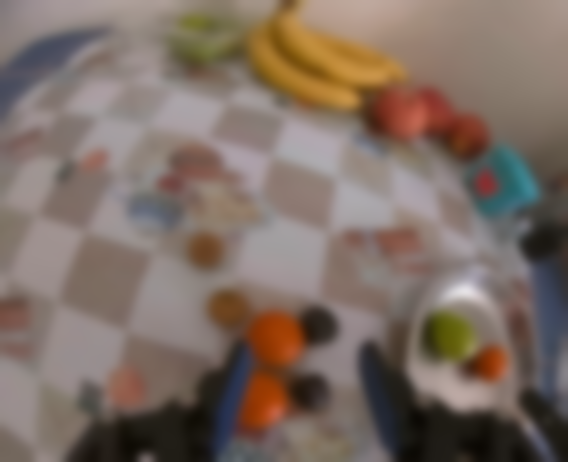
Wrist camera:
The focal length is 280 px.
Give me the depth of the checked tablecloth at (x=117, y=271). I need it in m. 0.181 metres.
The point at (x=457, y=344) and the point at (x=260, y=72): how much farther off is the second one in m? 0.115 metres.
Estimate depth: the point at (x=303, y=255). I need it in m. 0.225 metres.
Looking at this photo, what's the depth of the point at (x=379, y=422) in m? 0.070 metres.
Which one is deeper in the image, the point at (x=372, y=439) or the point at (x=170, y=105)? The point at (x=170, y=105).
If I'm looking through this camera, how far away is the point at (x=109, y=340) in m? 0.157 metres.
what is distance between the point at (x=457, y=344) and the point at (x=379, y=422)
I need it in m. 0.173 metres.
